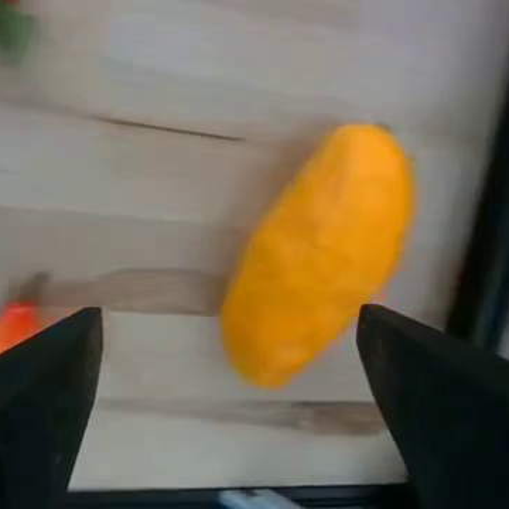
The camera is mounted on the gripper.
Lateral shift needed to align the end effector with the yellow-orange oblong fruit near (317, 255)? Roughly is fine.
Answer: right 3cm
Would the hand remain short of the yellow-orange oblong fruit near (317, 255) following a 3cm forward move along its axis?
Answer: yes
